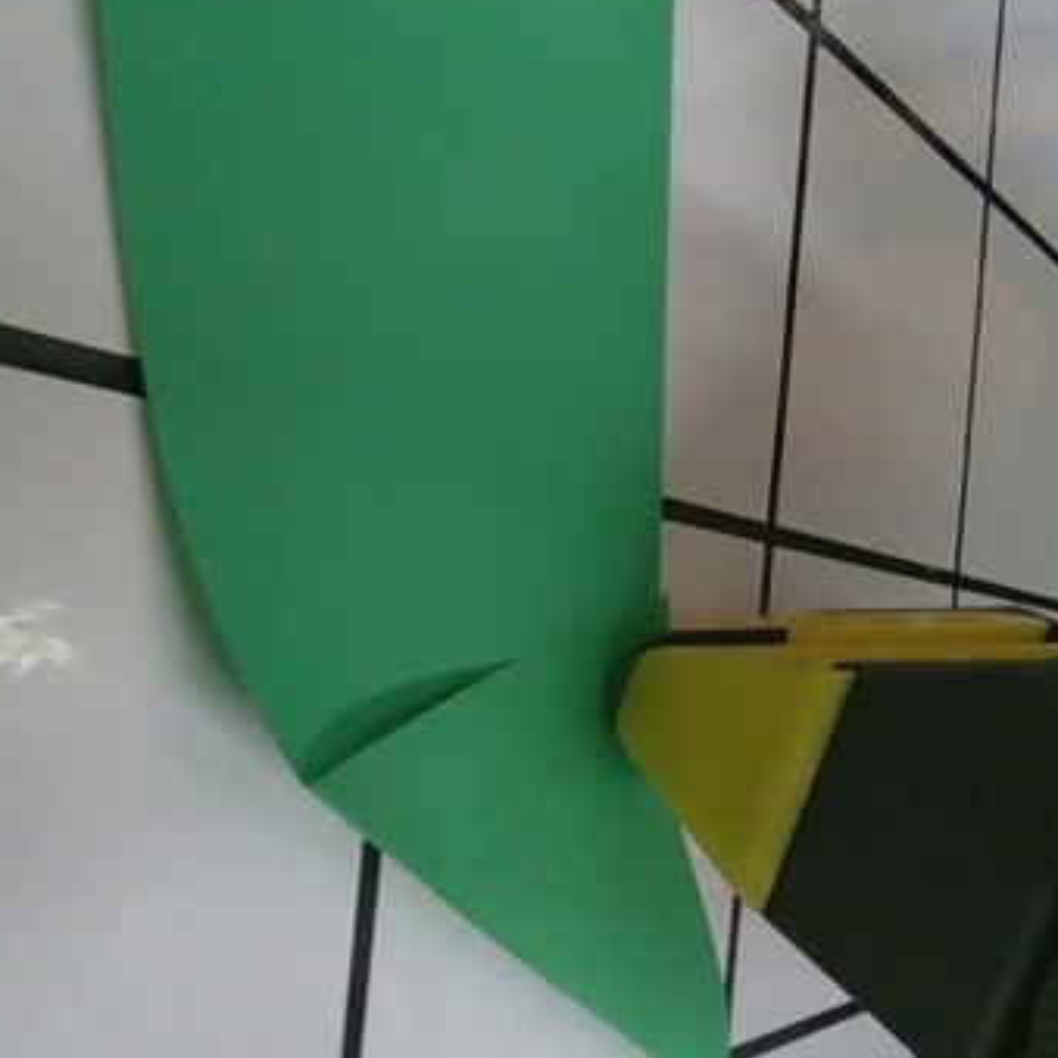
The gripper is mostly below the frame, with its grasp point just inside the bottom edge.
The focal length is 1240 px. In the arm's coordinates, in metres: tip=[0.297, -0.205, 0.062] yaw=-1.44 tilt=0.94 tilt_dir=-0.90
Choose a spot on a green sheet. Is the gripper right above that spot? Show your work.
Green sheet: at (388, 123)
Spot straight below the gripper: (73, 883)
Error right in the image ≈ 0.044 m
Error up in the image ≈ 0.088 m
Image right, in the arm's axes = (cos(yaw), sin(yaw)) = (cos(-1.44), sin(-1.44)) = (0.130, -0.991)
Image up, in the arm's axes = (-sin(yaw), cos(yaw)) = (0.991, 0.130)
Move = error right × image right + error up × image up = 0.044 × (0.130, -0.991) + 0.088 × (0.991, 0.130) = (0.093, -0.032) m
Target = tip + move = (0.297, -0.205) + (0.093, -0.032) = (0.390, -0.237) m
Length of the move = √(0.093² + (-0.032)²) = 0.098 m
Lined up (within 0.02 m)? 0.098 ≥ 0.02, so no
